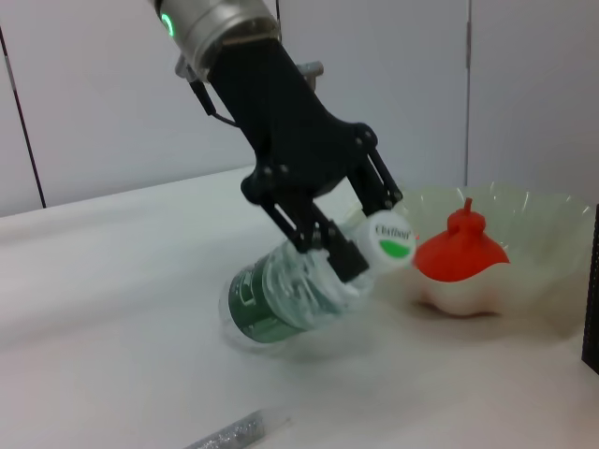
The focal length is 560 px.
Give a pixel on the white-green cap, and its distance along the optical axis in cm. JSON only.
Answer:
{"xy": [392, 239], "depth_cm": 31.5}

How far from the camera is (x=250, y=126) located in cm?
30.8

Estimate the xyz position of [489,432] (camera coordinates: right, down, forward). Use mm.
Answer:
(104, 117, 324)

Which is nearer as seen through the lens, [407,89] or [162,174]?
[407,89]

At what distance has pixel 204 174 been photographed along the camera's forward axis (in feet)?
3.088

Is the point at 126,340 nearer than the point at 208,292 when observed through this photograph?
Yes

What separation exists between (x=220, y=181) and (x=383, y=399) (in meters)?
0.582

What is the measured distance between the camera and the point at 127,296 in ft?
1.733

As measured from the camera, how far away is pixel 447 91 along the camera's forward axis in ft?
2.109

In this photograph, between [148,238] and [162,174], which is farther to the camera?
[162,174]

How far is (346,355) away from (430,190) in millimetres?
227

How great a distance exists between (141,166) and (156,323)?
473 millimetres

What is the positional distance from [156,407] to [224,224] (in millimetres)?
344

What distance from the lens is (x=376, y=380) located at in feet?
1.241

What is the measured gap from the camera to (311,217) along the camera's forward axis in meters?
0.301

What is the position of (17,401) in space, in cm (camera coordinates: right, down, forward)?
(-19.5, 11.9, 38.7)

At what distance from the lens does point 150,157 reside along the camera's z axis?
89.5 cm

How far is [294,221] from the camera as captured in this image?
0.990ft
